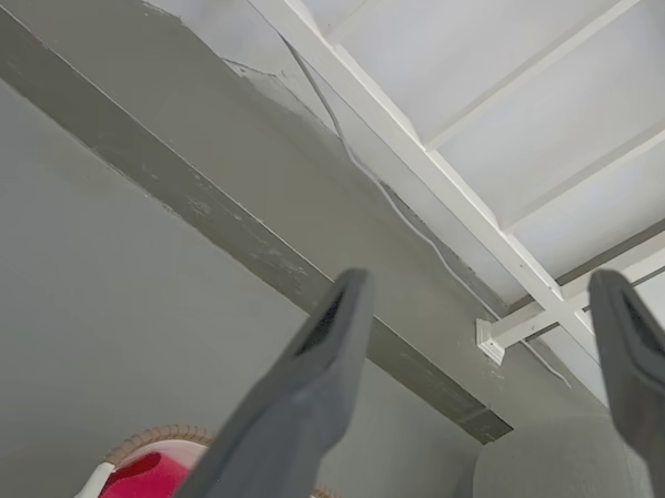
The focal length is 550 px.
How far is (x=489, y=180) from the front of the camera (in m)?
1.08

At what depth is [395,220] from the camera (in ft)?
3.36

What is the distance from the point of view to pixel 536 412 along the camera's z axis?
1.03 metres

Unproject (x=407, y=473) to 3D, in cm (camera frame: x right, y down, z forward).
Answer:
(11.0, 33.4, 79.5)

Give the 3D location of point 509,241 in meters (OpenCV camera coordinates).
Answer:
(0.289, -0.014, 0.859)

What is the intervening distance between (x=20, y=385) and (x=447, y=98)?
77.9cm

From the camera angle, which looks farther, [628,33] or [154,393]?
[628,33]

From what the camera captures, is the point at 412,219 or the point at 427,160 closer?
the point at 427,160

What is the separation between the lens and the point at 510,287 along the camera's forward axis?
1142mm

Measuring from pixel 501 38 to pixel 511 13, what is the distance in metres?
0.04

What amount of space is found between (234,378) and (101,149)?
318 mm

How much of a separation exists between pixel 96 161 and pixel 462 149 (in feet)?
2.06

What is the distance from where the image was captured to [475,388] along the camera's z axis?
0.91m

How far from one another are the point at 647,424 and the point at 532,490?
2.155 ft

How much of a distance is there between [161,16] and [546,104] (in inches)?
25.44

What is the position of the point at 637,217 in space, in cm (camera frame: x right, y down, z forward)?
(64.8, -6.9, 105.2)

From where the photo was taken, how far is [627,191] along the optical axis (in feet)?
3.34

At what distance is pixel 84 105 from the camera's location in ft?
2.27

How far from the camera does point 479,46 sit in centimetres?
92.4

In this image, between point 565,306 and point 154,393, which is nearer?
point 154,393

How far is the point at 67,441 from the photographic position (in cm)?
53.5
